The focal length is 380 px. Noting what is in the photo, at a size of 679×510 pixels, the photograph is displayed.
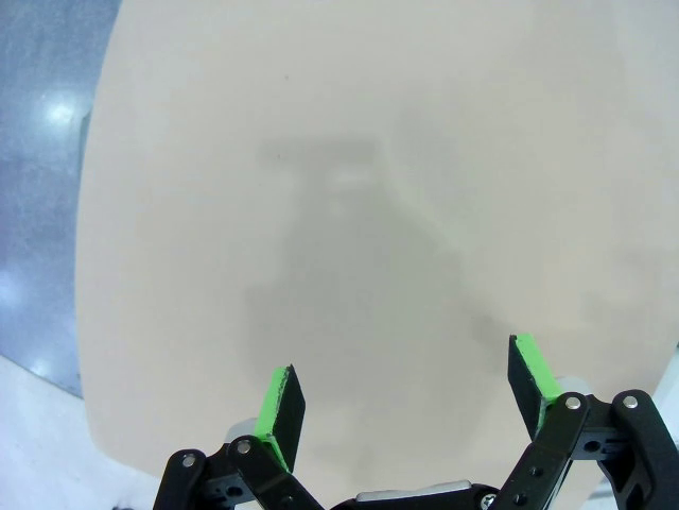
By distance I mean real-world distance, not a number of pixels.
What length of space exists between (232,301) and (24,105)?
160.1 centimetres

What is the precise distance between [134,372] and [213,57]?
0.914ft

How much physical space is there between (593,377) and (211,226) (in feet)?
1.207

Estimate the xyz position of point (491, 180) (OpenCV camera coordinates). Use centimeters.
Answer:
(11.0, -5.9, 26.3)

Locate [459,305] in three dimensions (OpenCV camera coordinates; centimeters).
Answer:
(9.2, 3.4, 28.7)

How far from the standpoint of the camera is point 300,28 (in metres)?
0.239

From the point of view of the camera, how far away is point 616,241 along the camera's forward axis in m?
0.271

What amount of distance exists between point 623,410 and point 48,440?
240.4 cm

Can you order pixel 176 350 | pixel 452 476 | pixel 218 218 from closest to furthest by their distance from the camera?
1. pixel 218 218
2. pixel 176 350
3. pixel 452 476

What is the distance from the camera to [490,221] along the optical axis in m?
0.271

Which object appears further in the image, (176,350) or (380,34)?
(176,350)

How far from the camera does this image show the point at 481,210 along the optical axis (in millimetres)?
269

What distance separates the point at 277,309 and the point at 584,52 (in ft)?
1.064

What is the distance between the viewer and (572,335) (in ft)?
0.960

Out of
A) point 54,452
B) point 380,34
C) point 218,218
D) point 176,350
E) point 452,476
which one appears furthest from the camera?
point 54,452

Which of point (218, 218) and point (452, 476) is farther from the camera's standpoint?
point (452, 476)

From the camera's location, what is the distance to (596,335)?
0.292 metres

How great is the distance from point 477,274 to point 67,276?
1564mm

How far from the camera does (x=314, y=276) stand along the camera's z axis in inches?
11.20

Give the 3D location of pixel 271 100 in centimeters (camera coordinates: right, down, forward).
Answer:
(-4.9, -11.4, 25.3)

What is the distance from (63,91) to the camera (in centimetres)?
108.3

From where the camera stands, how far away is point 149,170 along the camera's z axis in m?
0.267

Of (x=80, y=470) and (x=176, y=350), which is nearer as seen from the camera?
(x=176, y=350)
